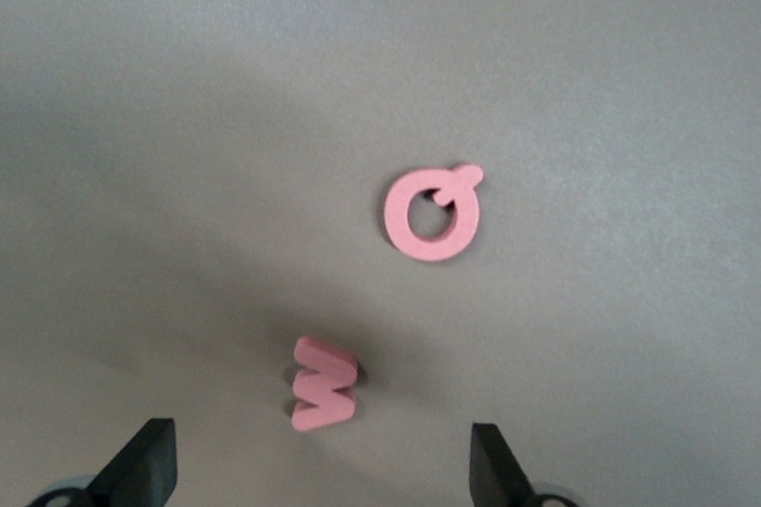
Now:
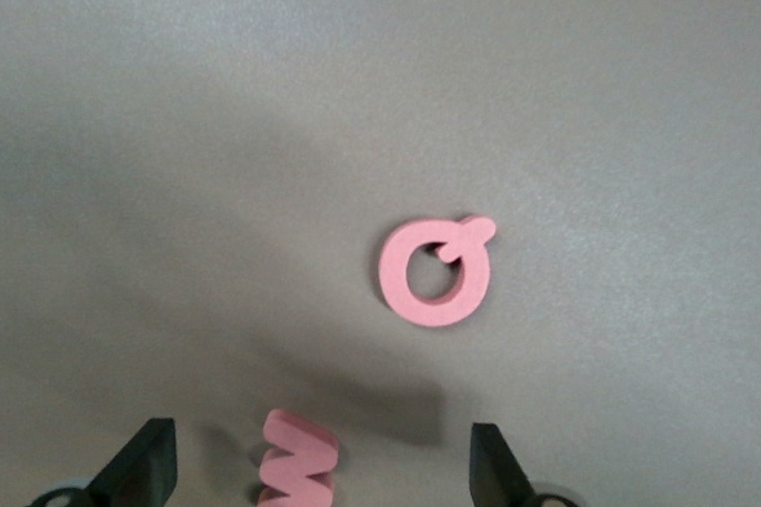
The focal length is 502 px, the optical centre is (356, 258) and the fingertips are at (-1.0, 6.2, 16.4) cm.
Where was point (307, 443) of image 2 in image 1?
[331, 363]
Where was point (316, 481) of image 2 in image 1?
[340, 394]
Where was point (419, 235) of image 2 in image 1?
[417, 183]
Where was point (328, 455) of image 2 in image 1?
[349, 373]
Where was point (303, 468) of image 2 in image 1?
[329, 384]
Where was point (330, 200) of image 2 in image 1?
[340, 156]
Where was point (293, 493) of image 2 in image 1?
[321, 404]
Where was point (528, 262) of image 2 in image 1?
[513, 202]
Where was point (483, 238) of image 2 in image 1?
[472, 183]
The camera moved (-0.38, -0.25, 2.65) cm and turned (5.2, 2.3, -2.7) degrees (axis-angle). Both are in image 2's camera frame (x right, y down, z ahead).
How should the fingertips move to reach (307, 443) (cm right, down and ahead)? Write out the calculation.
Match in image 1: (331, 363)
Lens distortion: small
With the camera's turn undone = (331, 363) rotated by (-5.2, -2.3, 2.7) degrees = (304, 410)
Shift in y = 410 − 443 = -33 px
Pixels from centre = 410 − 258 = 152 px
Depth = (focal length × move down − pixels from centre × move ahead) ÷ shift = (502 × (-0.25) − 152 × 2.65) ÷ (-33) = (-125.5 − 402.8) ÷ (-33) = -528.3 ÷ (-33) = 16.0 cm
Right of the camera = (x − centre x) × depth ÷ focal length = (307 − 356) × 16.0 ÷ 502 = -1.6 cm
Down from the camera = (y − centre y) × depth ÷ focal length = (443 − 258) × 16.0 ÷ 502 = 5.9 cm
Offset = (right, down, depth) − fingertips = (-1.6, 5.9, 16.0) − (-1.0, 6.2, 16.4) = (-0.6, -0.3, -0.4) cm
Between the fingers? yes
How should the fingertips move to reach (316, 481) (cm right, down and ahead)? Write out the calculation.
Match in image 1: (340, 394)
Lens distortion: small
With the camera's turn undone = (340, 394) rotated by (-5.2, -2.3, 2.7) degrees = (311, 443)
Shift in y = 443 − 481 = -38 px
Pixels from centre = 443 − 258 = 185 px
Depth = (focal length × move down − pixels from centre × move ahead) ÷ shift = (502 × (-0.25) − 185 × 2.65) ÷ (-38) = (-125.5 − 490.25) ÷ (-38) = -615.75 ÷ (-38) = 16.2 cm
Right of the camera = (x − centre x) × depth ÷ focal length = (316 − 356) × 16.2 ÷ 502 = -1.3 cm
Down from the camera = (y − centre y) × depth ÷ focal length = (481 − 258) × 16.2 ÷ 502 = 7.2 cm
Offset = (right, down, depth) − fingertips = (-1.3, 7.2, 16.2) − (-1.0, 6.2, 16.4) = (-0.3, 1.0, -0.2) cm
Between the fingers? maybe
